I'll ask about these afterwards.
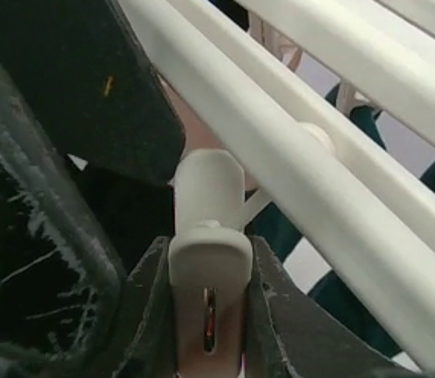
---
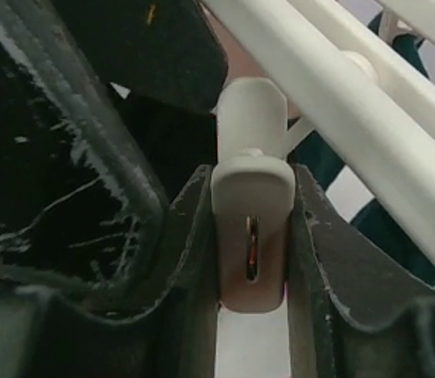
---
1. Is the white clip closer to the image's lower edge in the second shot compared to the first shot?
No.
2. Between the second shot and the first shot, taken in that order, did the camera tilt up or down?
Up.
